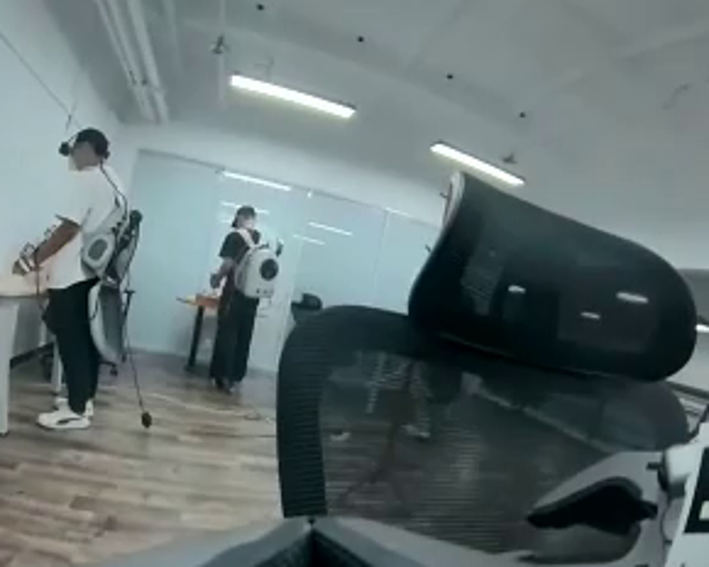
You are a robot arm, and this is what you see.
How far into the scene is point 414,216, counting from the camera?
495.9cm
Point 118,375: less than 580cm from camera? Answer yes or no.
Yes
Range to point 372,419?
28.7cm
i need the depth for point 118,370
279.9cm
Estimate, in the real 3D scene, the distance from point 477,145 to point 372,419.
532.0cm
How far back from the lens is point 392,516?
25.8cm
